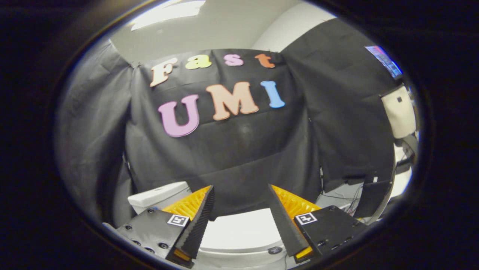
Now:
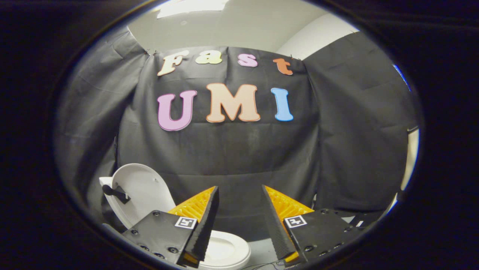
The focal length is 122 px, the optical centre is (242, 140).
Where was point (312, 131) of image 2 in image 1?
[302, 112]
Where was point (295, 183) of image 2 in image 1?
[301, 160]
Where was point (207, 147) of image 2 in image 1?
[220, 143]
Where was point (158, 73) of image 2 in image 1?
[151, 84]
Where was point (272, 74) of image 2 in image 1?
[258, 69]
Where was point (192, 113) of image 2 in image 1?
[198, 115]
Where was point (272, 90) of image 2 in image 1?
[262, 83]
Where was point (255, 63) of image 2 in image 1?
[241, 62]
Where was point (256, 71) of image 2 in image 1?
[243, 69]
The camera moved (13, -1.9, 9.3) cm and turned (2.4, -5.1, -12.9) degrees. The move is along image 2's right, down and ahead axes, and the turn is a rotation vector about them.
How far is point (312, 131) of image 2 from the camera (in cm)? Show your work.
Match in image 1: (302, 112)
Lens distortion: too large to triangulate
Depth ≈ 90.2 cm
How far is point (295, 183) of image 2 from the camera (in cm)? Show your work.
Match in image 1: (301, 160)
Lens distortion: too large to triangulate
Depth ≈ 79.3 cm
